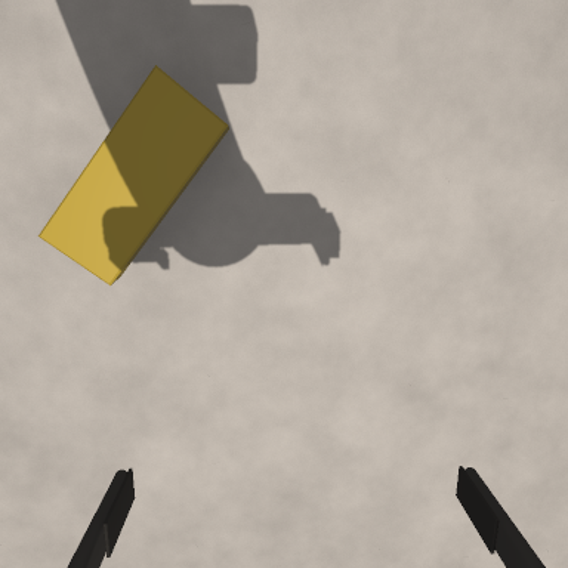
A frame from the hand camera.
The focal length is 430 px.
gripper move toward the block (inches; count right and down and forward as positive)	[-3.6, -3.8, 6.3]
